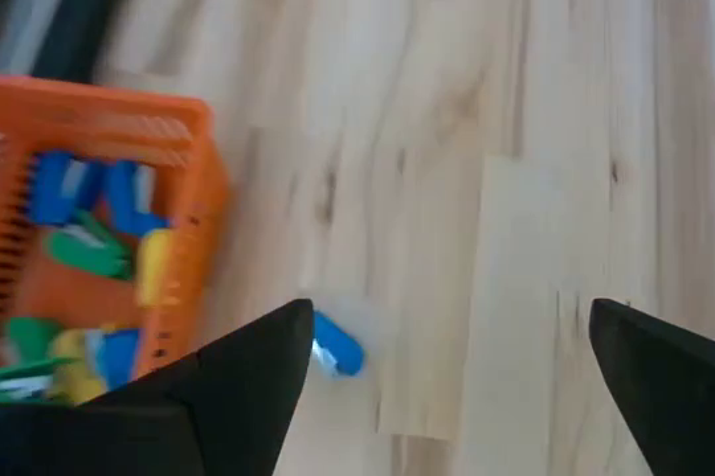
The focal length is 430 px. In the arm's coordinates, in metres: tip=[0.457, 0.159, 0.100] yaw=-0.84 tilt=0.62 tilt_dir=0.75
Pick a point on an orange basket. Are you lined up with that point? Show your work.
Orange basket: at (109, 124)
Spot straight below the gripper: (439, 339)
Error right in the picture ≈ -0.153 m
Error up in the picture ≈ 0.093 m
Picture right, in the arm's axes = (cos(yaw), sin(yaw)) = (cos(-0.84), sin(-0.84)) = (0.667, -0.745)
Picture up, in the arm's axes = (-sin(yaw), cos(yaw)) = (0.745, 0.667)
Move = error right × picture right + error up × picture up = -0.153 × (0.667, -0.745) + 0.093 × (0.745, 0.667) = (-0.033, 0.176) m
Target = tip + move = (0.457, 0.159) + (-0.033, 0.176) = (0.424, 0.335) m
Length of the move = √((-0.033)² + 0.176²) = 0.179 m
Lined up (within 0.02 m)? 0.179 ≥ 0.02, so no
